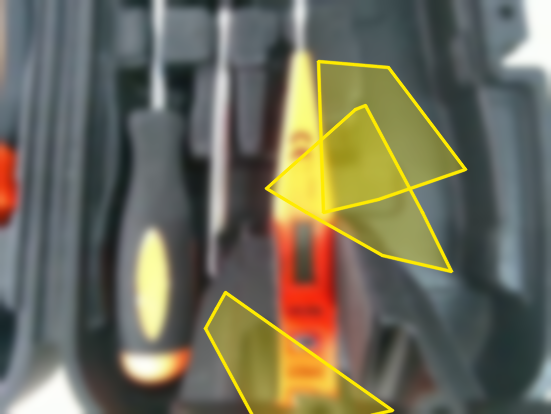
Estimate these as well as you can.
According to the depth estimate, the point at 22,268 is 9.6 cm from the camera.
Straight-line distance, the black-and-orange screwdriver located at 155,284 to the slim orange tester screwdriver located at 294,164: 5.2 cm.
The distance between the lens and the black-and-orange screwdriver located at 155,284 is 9.7 cm.
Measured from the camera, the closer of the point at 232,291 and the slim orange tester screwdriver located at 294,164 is the point at 232,291.
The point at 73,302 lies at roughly 9.3 cm from the camera.
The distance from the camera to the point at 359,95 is 10.4 cm.
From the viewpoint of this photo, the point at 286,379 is 9.0 cm away.
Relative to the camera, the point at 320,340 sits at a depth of 8.9 cm.
